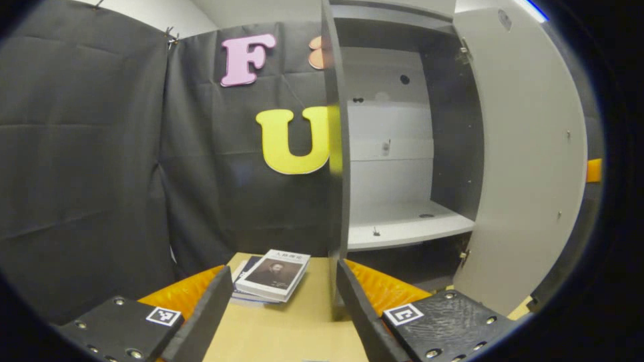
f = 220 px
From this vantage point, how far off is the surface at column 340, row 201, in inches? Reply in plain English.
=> Looking through the camera, the surface at column 340, row 201 is about 19.1 inches away.
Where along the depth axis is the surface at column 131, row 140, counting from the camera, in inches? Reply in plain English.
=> The range from the camera to the surface at column 131, row 140 is 26.8 inches.
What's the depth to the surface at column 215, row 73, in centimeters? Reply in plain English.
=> The depth of the surface at column 215, row 73 is 92.8 centimeters.
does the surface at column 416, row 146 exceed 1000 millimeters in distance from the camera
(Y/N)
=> N
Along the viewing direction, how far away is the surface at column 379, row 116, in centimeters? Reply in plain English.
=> From the viewpoint of this photo, the surface at column 379, row 116 is 75.6 centimeters away.
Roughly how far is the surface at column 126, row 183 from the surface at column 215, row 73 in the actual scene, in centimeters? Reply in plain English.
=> From the surface at column 126, row 183 to the surface at column 215, row 73 it is 82.0 centimeters.
